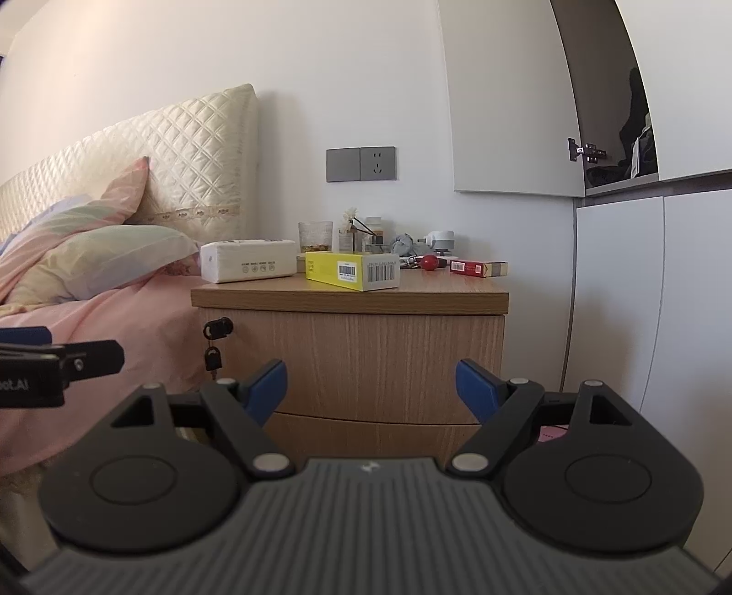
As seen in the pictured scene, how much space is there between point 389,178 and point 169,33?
39.13 inches

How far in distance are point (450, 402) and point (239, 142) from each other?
28.70 inches

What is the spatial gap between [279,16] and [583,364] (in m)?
1.287

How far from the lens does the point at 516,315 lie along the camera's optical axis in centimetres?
81.7

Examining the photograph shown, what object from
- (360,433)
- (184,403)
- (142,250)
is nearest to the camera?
(184,403)

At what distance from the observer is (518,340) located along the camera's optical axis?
0.825 m

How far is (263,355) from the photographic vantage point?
416mm

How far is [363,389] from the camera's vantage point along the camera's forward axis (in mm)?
401

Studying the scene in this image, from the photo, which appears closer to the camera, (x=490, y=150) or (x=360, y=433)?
(x=360, y=433)

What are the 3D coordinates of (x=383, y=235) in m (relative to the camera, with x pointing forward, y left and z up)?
(0.828, -0.029, 0.117)

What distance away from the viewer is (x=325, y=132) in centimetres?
80.7

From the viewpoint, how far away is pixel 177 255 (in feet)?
1.787

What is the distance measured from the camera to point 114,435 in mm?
53

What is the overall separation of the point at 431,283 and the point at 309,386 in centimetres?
20.6

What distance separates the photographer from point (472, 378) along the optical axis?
0.374 feet

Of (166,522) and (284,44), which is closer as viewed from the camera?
(166,522)

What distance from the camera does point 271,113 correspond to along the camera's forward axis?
0.814m

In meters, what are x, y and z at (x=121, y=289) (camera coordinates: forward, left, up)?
(0.442, 0.403, -0.010)

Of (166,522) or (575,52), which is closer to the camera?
(166,522)

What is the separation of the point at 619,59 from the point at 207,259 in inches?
46.13

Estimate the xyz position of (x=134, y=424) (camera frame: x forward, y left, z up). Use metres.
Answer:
(0.068, 0.063, -0.037)

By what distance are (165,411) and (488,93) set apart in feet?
2.938

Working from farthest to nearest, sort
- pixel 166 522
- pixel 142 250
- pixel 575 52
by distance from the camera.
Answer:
pixel 575 52, pixel 142 250, pixel 166 522
